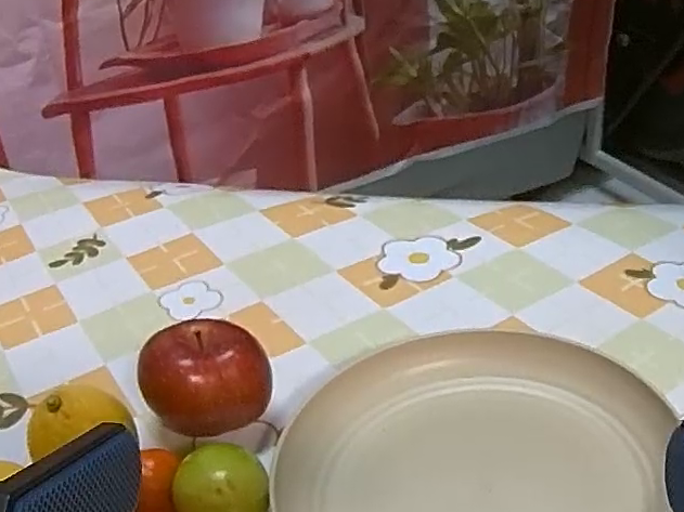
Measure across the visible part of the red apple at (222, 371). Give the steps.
Physical size ≈ 6.7 cm
Edge pixels: (143, 396), (268, 357)
Size in the image = √((268 - 143)² + (396 - 357)²) = 131 px
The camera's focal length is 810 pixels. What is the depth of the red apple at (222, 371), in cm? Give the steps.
Depth = focal length × physical size / size in the image = 810 × 6.7 / 131 = 41.4 cm
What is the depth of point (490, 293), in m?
0.511
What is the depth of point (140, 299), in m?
0.522
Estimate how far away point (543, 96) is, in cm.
138.2
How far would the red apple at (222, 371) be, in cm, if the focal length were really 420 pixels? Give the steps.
Depth = focal length × physical size / size in the image = 420 × 6.7 / 131 = 21.5 cm
